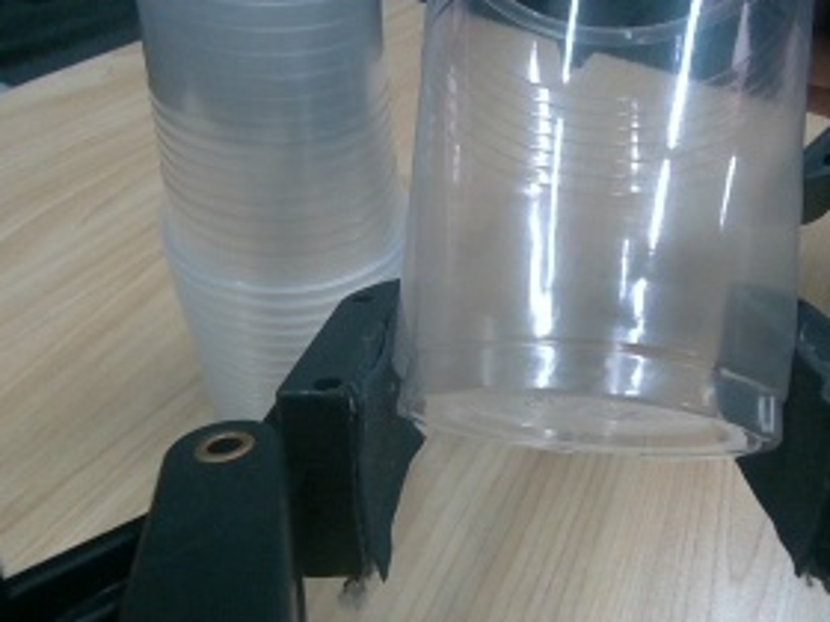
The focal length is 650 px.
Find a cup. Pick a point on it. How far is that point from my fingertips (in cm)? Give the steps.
Where the fingertips would meet: at (564, 354), depth: about 11.4 cm
Cup: at (600, 315), depth: about 7.5 cm
Ahead = object depth - fingertip depth = 7.5 - 11.4 = -3.9 cm
Right of the fingertips: about 0.1 cm
Down from the fingertips: about -0.7 cm
Distance = sqrt(ahead^2 + right^2 + down^2) = sqrt((-3.9)^2 + 0.1^2 + (-0.7)^2) = 4.0 cm
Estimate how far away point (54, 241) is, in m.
0.302
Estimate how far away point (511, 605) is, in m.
0.204
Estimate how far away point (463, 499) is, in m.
0.229
